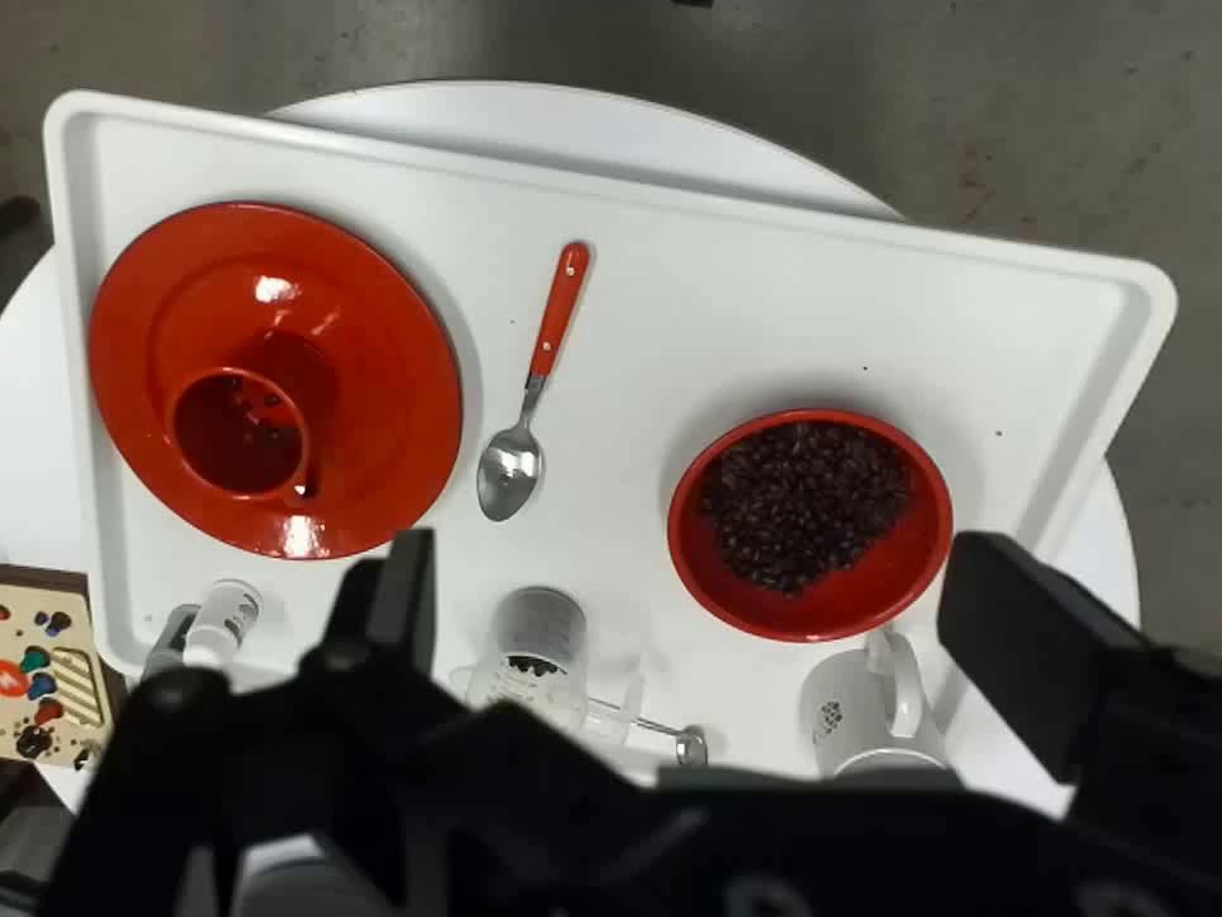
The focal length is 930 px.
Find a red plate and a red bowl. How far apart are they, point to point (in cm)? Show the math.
Red plate: pixel (238, 271), depth: about 60.0 cm
Red bowl: pixel (861, 594), depth: about 59.8 cm
Difference in the image plane: about 44.9 cm
Depth difference = 60.0 - 59.8 = 0.2 cm
Distance = sqrt(difference in the image plane^2 + depth difference^2) = sqrt(44.9^2 + 0.2^2) = 44.9 cm
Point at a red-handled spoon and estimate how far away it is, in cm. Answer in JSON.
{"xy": [511, 460], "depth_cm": 62.4}
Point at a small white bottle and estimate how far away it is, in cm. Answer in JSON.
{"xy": [228, 613], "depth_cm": 70.5}
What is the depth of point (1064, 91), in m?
1.196
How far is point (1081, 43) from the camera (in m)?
1.167
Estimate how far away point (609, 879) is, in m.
0.076
